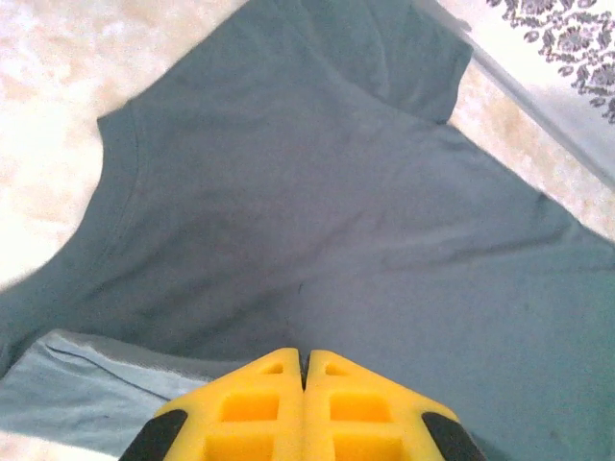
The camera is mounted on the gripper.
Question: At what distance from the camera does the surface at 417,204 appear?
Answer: 15.0 inches

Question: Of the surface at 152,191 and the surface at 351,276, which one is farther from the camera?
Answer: The surface at 351,276

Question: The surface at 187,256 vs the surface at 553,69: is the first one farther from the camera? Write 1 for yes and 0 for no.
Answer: 0

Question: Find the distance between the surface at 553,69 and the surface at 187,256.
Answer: 17.7 inches

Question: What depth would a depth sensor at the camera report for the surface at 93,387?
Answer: 9.9 inches

